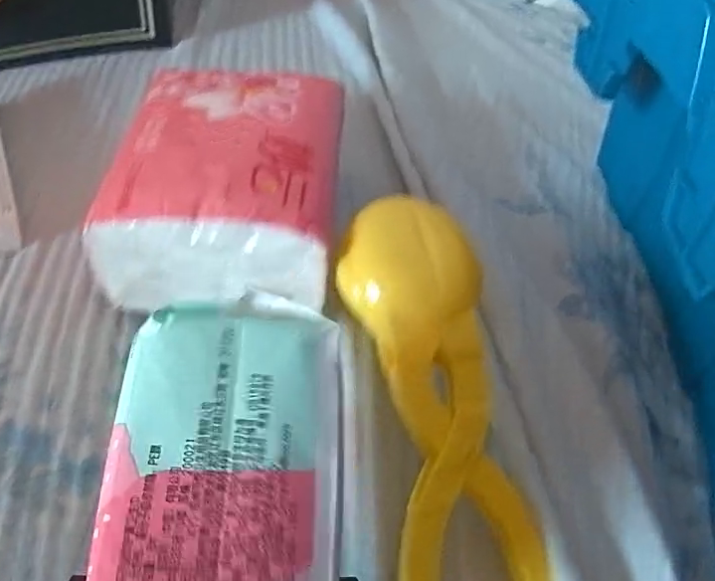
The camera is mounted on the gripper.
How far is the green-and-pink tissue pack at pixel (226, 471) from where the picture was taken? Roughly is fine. 0.10 meters
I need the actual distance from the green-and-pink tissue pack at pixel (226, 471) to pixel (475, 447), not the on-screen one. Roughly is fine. 0.11 meters
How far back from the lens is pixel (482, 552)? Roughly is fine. 0.19 meters
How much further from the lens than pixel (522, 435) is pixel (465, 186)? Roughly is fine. 0.11 meters
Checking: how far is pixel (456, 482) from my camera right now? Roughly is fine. 0.18 meters
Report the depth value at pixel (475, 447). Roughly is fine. 0.19 meters
